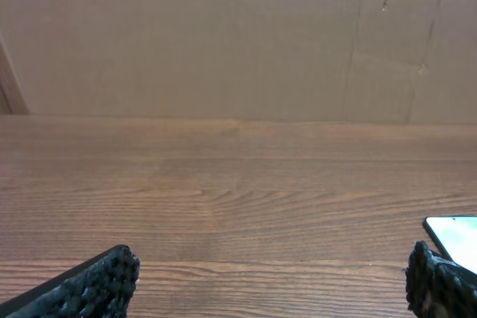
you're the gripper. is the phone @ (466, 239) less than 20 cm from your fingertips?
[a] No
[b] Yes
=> [a]
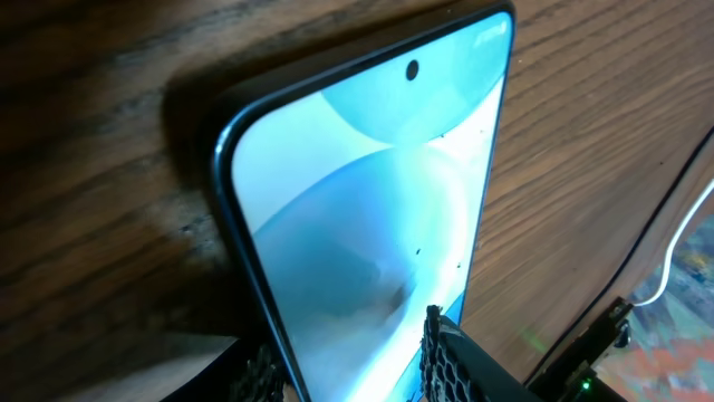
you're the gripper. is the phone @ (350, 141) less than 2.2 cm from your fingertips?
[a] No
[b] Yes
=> [a]
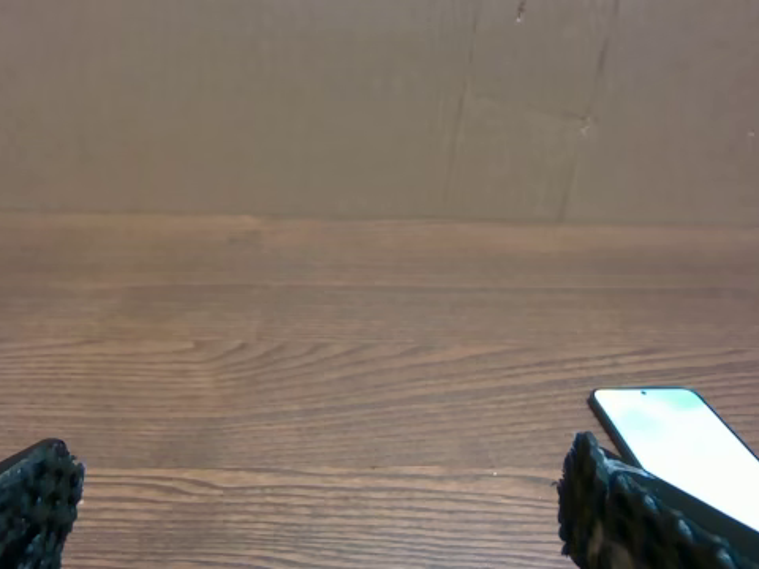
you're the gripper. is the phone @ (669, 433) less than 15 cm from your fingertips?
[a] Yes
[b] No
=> [b]
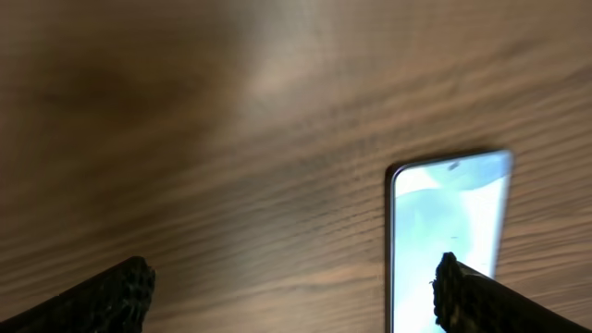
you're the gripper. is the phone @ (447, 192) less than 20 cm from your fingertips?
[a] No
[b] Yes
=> [b]
